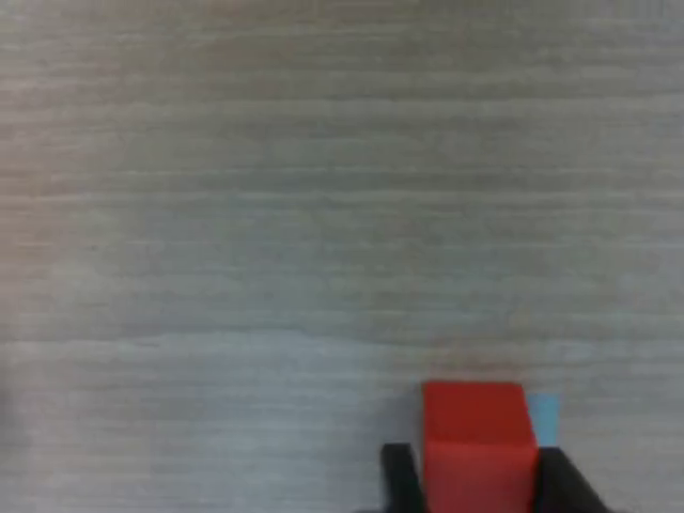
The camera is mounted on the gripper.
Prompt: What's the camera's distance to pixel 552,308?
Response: 16.3 centimetres.

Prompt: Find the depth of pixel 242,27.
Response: 14.4 centimetres.

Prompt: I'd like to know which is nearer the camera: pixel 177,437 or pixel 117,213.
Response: Pixel 117,213.

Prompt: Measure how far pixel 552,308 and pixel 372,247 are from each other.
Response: 4.7 centimetres.

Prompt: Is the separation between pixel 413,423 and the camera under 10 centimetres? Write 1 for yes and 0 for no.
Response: 0

